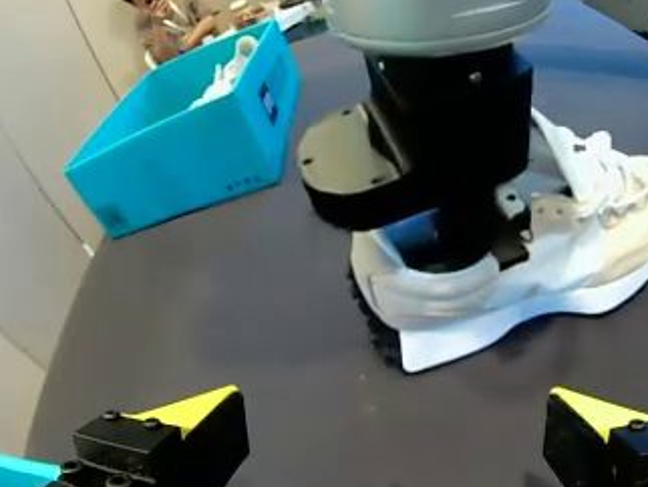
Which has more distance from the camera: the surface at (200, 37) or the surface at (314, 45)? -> Out of the surface at (314, 45) and the surface at (200, 37), the one further from the camera is the surface at (200, 37).
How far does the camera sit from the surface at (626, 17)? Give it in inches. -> The distance between the lens and the surface at (626, 17) is 43.8 inches.
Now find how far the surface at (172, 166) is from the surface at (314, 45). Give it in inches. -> The real-world distance between the surface at (314, 45) and the surface at (172, 166) is approximately 23.8 inches.
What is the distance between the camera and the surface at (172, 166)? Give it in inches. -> The surface at (172, 166) lies at roughly 20.8 inches from the camera.
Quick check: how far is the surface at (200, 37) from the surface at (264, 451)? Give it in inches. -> Measured in 3D, the distance from the surface at (200, 37) to the surface at (264, 451) is 95.2 inches.
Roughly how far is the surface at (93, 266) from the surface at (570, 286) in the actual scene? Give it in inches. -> Measured point to point, the surface at (93, 266) and the surface at (570, 286) are 24.7 inches apart.
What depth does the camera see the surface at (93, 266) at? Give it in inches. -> From where the picture was taken, the surface at (93, 266) is about 23.4 inches away.
